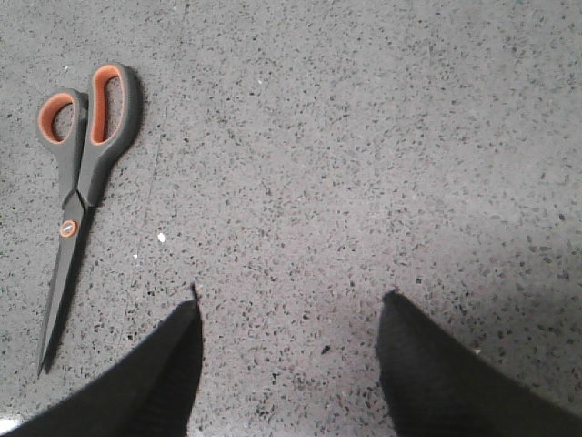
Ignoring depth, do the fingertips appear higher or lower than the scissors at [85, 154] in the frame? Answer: lower
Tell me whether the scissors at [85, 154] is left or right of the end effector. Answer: left
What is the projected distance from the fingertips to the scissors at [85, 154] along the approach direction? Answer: 18.3 cm
